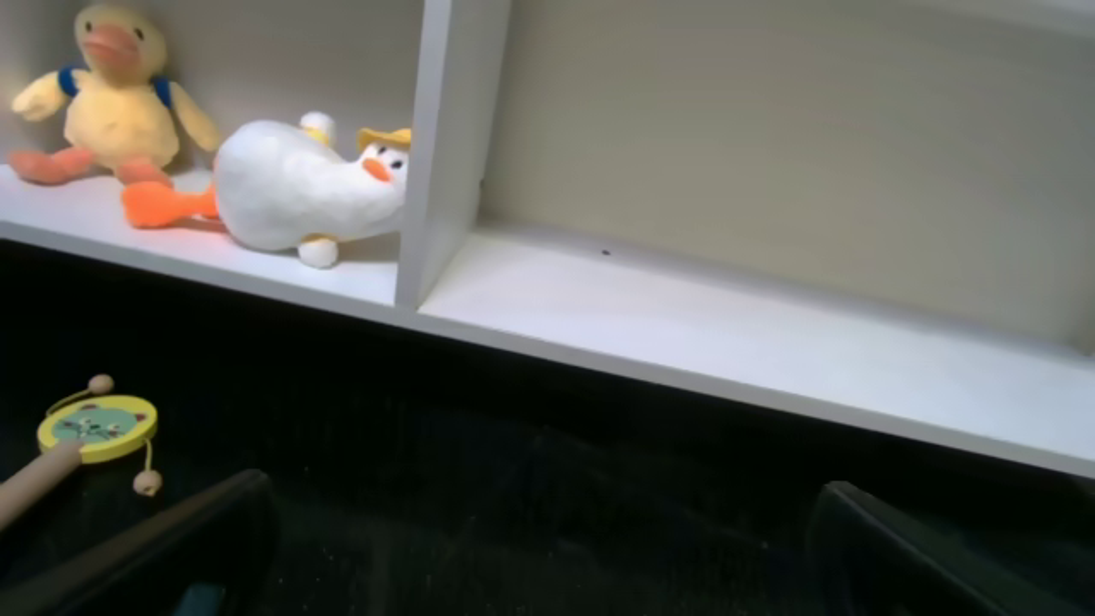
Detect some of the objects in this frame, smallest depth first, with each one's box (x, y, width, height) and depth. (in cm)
- white duck plush toy: [123, 113, 289, 156], 31.8 cm
- yellow duck plush toy: [9, 5, 212, 180], 37.7 cm

